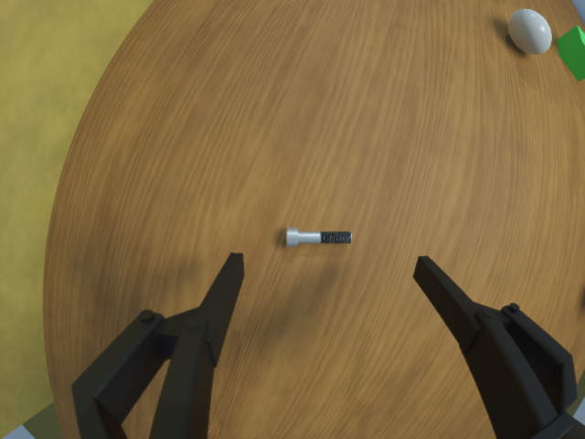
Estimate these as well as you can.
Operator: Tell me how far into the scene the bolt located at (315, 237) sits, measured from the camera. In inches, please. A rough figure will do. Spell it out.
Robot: Six inches.
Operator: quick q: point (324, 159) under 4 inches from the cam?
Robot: No.
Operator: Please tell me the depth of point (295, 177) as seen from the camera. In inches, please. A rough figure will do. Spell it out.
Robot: Six inches.
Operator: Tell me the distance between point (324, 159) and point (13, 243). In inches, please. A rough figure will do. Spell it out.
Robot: Fifteen inches.
